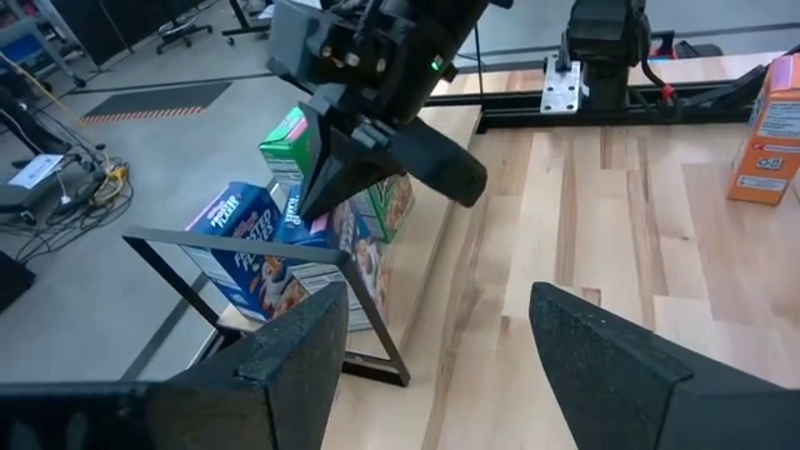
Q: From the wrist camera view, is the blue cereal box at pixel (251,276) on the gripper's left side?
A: Yes.
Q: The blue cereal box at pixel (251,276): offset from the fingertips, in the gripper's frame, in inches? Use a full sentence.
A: The fingertips will meet the blue cereal box at pixel (251,276) after a gripper-frame move of 5.5 in left, 3.9 in down and 8.3 in forward.
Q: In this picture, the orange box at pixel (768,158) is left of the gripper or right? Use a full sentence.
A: In this image, the orange box at pixel (768,158) sits on the gripper's right.
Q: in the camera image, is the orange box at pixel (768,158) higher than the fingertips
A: Yes.
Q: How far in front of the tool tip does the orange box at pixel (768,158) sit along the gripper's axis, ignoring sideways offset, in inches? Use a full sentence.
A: The fingertips would draw level with the orange box at pixel (768,158) after a forward move of 11.2 in.
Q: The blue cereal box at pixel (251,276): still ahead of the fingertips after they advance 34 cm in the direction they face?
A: No.
